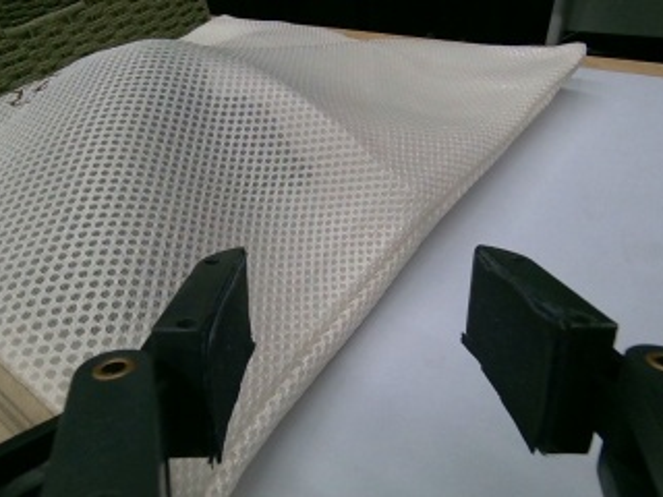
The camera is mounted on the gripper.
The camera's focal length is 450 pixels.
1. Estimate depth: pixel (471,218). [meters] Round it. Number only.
0.24
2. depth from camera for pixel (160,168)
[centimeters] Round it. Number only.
20
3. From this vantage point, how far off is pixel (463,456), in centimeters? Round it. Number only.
16
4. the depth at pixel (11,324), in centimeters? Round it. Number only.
16
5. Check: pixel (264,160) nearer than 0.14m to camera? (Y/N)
N
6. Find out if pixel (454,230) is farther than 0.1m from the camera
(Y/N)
Y
